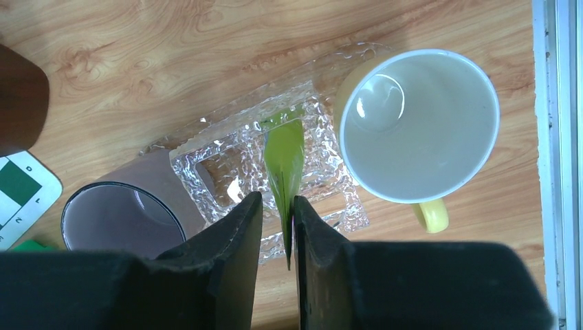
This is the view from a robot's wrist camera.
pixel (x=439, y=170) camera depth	0.17 m
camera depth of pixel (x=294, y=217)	0.13 m
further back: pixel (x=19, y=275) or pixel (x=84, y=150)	Pixel (x=84, y=150)
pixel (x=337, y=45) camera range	0.24 m
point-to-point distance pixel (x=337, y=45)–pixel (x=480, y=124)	0.13 m
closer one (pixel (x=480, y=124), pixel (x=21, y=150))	Pixel (x=480, y=124)
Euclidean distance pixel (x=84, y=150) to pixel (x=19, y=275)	0.30 m
